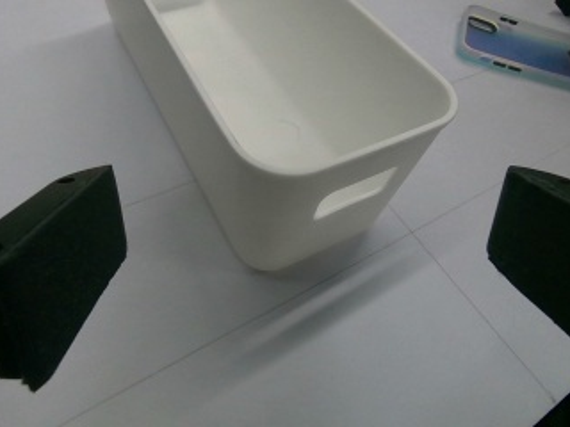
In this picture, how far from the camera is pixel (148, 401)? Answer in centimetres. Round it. ~17 cm
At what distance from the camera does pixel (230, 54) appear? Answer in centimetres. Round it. ~30 cm
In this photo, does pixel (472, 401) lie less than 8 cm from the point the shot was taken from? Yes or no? no
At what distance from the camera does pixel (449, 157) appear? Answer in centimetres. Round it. ~27 cm
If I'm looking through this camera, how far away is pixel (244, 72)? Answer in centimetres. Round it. ~29 cm
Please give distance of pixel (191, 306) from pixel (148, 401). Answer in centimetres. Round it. ~5 cm
